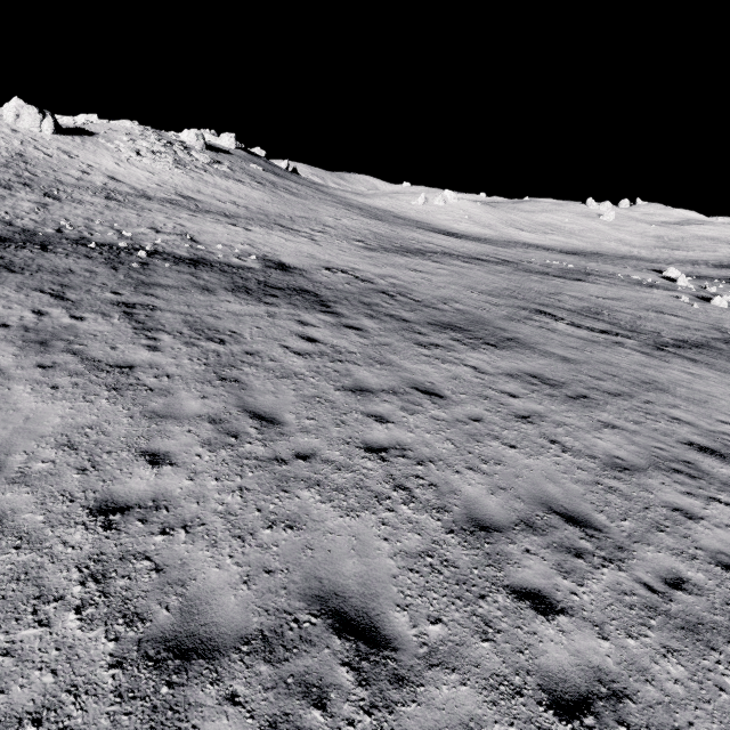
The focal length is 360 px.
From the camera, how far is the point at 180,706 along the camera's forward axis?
10.6 feet

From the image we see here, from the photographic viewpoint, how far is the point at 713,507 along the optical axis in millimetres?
6914

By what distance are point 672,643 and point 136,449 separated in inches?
309

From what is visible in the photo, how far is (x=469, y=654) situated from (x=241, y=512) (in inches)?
130

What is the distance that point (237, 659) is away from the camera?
11.9 feet

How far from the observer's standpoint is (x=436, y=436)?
7.53 meters

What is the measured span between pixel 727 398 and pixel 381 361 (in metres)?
11.6

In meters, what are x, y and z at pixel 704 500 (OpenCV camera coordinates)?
(6.56, 2.61, 7.05)

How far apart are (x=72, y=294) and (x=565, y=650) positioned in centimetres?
1410

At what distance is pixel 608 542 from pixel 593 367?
27.5 ft

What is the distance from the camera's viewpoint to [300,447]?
656 cm

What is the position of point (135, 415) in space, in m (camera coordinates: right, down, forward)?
(-4.17, 0.92, 6.62)

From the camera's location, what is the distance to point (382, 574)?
4.66 metres

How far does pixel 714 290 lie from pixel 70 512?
48.1 meters

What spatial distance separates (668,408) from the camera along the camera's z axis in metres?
10.6

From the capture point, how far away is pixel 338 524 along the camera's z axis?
523 centimetres

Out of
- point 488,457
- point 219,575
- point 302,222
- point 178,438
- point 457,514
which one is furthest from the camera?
point 302,222

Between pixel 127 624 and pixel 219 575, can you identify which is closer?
pixel 127 624

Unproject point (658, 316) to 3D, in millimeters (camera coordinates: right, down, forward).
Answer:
(17540, -2895, 21797)

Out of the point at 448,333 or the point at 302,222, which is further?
the point at 302,222

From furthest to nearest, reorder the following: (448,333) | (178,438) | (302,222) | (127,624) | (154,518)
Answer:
1. (302,222)
2. (448,333)
3. (178,438)
4. (154,518)
5. (127,624)

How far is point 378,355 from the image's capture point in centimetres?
1068

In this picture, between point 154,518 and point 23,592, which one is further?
point 154,518
